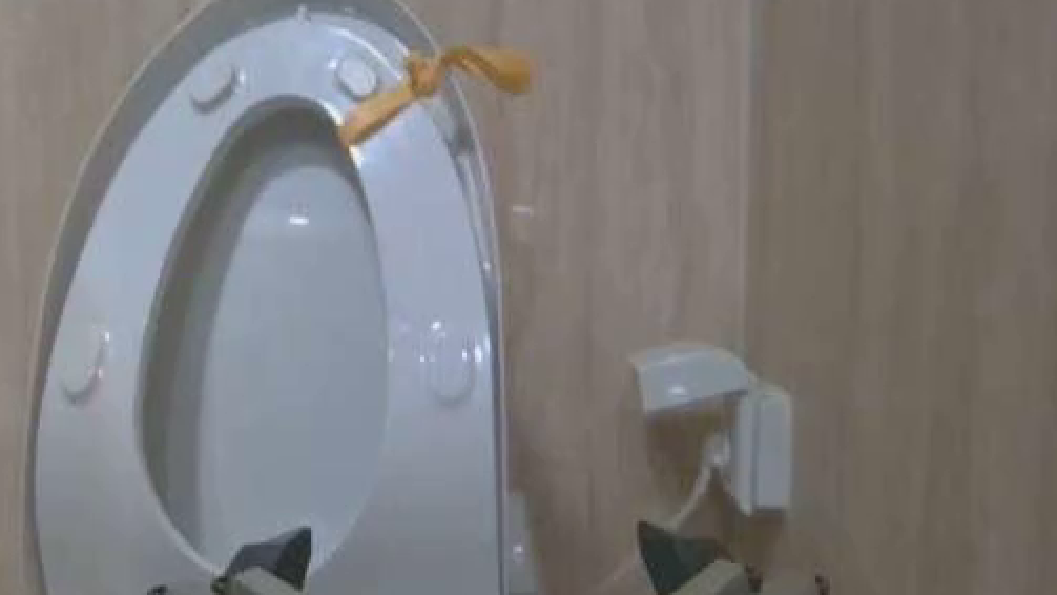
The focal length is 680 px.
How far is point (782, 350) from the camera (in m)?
0.742
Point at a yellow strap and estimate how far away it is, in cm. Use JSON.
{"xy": [503, 66], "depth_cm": 56.3}
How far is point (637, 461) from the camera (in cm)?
77.6
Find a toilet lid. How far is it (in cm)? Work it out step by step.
Position in the image: (270, 358)
Endpoints: (44, 320), (497, 306)
Size in pixels = √((497 − 44)² + (320 − 306)²) = 453 px
Real size ≈ 37.6 cm
Distance from the camera = focal length × real size ÷ size in pixels = 680 × 37.6 ÷ 453 = 56.4 cm
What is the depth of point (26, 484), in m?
0.529
